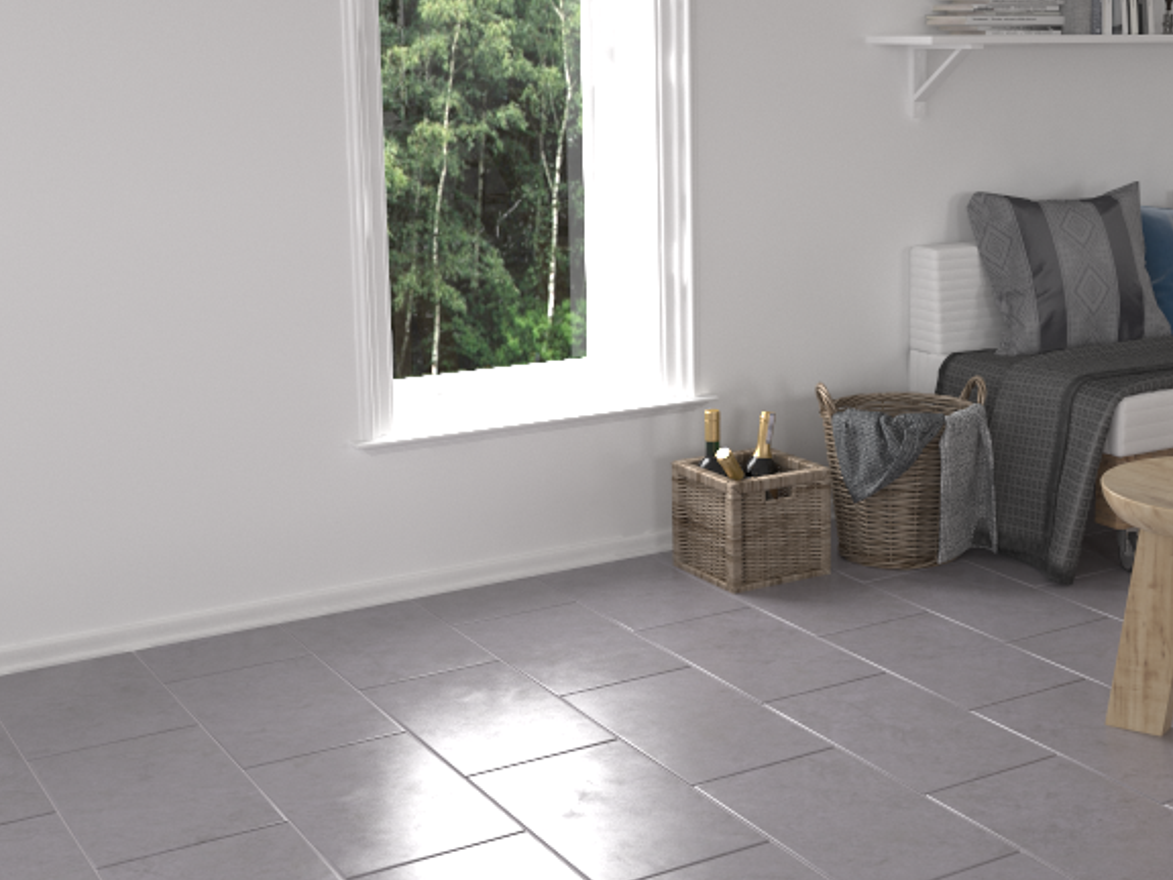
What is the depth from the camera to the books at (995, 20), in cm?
471.5
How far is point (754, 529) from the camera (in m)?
4.17
